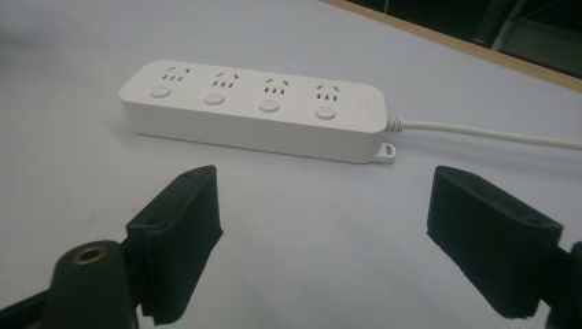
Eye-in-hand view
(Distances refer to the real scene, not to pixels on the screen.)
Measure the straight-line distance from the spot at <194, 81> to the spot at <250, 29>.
roughly 20.0 cm
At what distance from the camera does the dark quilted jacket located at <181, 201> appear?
I'd need a view that shows the dark quilted jacket, and this one doesn't.
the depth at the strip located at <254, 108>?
roughly 21.8 cm
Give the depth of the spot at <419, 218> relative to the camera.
roughly 19.7 cm
